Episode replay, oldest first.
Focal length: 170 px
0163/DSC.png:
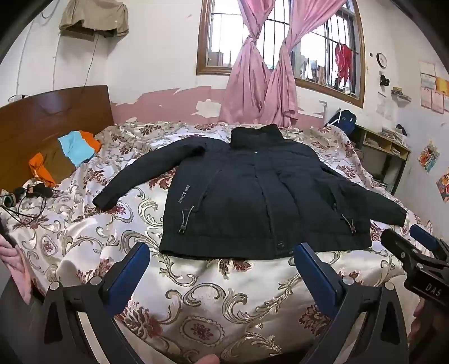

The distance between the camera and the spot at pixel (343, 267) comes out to 27.4 cm.
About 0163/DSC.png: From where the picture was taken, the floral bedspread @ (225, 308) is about 26.1 cm away.
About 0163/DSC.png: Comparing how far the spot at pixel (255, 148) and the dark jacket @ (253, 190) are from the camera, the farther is the spot at pixel (255, 148).
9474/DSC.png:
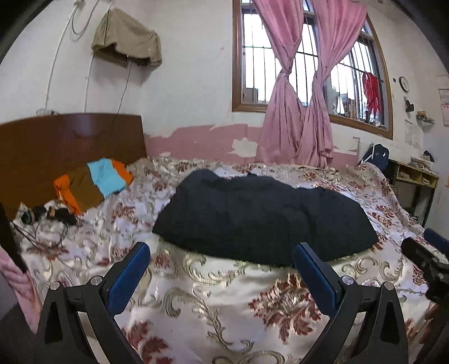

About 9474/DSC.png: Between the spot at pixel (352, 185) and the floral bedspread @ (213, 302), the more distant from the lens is the spot at pixel (352, 185).
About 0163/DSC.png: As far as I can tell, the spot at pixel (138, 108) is 137.7 cm from the camera.
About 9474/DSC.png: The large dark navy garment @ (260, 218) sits 32.6 cm from the camera.
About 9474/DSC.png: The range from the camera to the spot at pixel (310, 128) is 123.7 cm.
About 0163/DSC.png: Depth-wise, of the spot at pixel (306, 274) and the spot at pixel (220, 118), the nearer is the spot at pixel (306, 274).
